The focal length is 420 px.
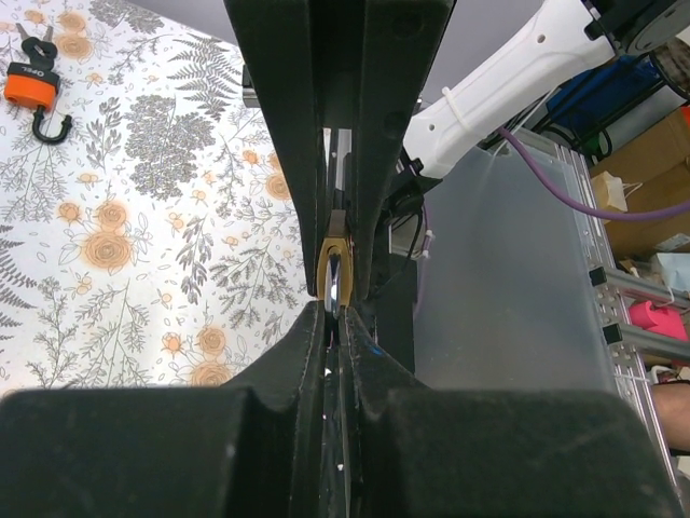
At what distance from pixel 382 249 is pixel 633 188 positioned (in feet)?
6.508

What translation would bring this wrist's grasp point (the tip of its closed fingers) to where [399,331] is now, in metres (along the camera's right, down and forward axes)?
(0.081, 0.069, 0.386)

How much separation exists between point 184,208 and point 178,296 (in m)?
0.107

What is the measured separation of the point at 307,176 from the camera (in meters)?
0.149

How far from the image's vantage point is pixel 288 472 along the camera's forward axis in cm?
6.4

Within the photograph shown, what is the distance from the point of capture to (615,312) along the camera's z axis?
73.4 centimetres

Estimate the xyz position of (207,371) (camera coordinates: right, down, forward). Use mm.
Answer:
(-129, 109, 422)

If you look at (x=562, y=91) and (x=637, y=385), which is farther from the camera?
(x=562, y=91)

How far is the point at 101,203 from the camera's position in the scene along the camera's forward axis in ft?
1.469

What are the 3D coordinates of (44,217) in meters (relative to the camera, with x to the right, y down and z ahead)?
(-0.292, -0.045, 0.418)

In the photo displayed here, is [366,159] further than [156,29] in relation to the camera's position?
No

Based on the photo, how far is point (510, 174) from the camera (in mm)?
784

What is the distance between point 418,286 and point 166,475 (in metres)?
0.566

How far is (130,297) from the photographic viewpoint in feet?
1.382

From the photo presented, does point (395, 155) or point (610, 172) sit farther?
point (610, 172)

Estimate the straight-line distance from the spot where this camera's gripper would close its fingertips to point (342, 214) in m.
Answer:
0.043

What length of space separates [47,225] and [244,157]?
0.236 meters

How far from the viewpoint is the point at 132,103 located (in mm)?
514

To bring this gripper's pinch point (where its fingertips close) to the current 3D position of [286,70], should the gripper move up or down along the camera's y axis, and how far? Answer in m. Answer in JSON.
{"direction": "up", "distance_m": 0.073}

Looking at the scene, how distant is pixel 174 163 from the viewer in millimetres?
504

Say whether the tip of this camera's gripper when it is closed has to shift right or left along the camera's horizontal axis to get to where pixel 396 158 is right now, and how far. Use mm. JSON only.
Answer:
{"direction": "right", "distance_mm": 22}

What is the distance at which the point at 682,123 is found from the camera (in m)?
1.850

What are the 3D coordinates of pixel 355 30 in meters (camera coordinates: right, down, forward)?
(0.006, -0.070, 0.127)

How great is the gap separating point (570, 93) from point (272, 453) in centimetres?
270.6

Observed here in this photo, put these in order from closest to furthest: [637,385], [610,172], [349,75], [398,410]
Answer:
[398,410] → [349,75] → [637,385] → [610,172]

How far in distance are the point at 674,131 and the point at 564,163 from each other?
1491mm

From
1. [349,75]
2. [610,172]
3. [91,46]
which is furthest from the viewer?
[610,172]
